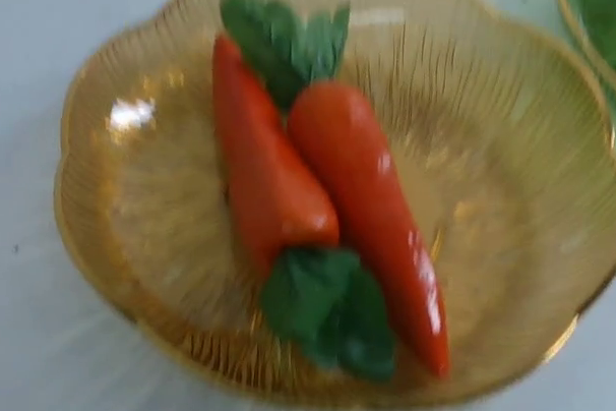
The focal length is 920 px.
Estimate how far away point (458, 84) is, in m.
0.40
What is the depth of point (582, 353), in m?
0.37
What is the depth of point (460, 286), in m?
0.36
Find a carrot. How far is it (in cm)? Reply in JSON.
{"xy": [334, 129], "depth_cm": 32.2}
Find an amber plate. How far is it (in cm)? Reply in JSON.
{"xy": [483, 92], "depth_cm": 39.9}
